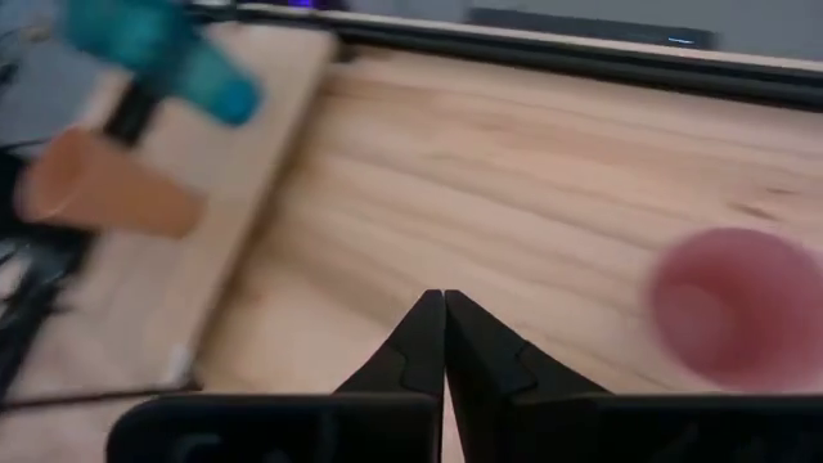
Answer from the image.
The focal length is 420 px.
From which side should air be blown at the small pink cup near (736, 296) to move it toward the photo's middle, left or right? right
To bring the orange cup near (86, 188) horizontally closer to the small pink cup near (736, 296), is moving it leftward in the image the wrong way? yes
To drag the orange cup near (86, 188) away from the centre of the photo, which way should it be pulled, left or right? left
